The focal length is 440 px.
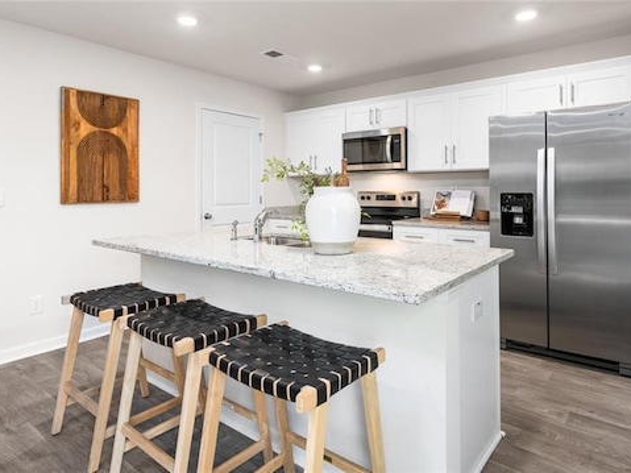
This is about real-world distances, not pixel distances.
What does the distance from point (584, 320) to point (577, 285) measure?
0.81 ft

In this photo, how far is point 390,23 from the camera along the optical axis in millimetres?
3181

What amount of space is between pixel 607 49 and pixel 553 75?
1.87ft

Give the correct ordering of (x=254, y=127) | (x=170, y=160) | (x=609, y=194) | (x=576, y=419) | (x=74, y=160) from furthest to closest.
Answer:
(x=254, y=127), (x=170, y=160), (x=74, y=160), (x=609, y=194), (x=576, y=419)

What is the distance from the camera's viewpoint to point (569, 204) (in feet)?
9.69

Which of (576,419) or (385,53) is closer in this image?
(576,419)

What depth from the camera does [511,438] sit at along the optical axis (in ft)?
6.88

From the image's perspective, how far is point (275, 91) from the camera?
207 inches

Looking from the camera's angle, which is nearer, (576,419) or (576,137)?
(576,419)

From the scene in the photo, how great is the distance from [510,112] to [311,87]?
237 cm

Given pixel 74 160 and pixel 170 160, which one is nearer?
pixel 74 160

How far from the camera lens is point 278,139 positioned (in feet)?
17.5

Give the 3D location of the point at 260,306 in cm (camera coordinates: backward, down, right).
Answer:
(-208, 33, -26)

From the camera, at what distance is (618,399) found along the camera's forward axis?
8.09 feet

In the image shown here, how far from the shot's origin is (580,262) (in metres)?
2.93

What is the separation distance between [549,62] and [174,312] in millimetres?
3707

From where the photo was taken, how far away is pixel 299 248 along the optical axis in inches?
86.6

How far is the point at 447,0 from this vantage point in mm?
2792

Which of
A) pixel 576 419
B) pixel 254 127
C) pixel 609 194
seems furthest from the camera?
pixel 254 127

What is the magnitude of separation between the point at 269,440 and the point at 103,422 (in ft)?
2.38

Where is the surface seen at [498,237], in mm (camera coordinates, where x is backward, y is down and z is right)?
(-3302, 11, 1399)

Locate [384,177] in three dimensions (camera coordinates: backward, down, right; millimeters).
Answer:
(-4896, -663, 771)

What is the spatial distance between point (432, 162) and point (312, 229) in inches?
102
